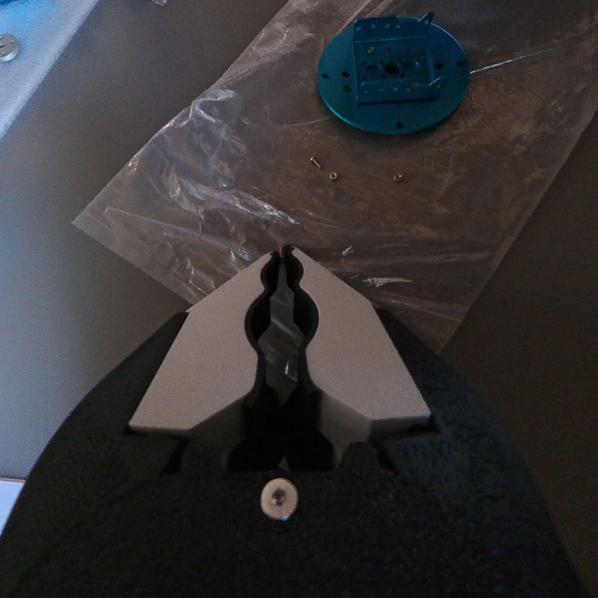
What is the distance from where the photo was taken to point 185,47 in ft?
0.603

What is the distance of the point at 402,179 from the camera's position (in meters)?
0.157

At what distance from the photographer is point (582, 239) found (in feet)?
0.476

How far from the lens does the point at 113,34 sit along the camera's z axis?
191mm

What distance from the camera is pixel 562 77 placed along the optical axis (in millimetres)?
160

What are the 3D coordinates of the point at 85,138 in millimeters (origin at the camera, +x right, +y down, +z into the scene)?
(-130, -97, 177)

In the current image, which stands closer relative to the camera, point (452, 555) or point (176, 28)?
point (452, 555)

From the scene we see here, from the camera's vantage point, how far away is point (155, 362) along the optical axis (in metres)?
0.078

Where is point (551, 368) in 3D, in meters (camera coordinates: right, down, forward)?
(0.104, 0.028, 0.137)

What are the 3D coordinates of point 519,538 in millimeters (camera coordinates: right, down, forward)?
(34, 37, 53)

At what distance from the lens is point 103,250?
16.3cm

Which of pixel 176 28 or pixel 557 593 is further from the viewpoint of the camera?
pixel 176 28

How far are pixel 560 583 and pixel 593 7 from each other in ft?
0.852

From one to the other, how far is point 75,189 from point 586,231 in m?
0.261

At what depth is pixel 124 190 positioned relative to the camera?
6.51 inches

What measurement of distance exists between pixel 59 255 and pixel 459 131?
222 millimetres

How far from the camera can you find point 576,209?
14.8cm

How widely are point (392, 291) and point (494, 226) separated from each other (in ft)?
0.189

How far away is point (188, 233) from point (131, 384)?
103mm

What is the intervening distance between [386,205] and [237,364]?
115 millimetres
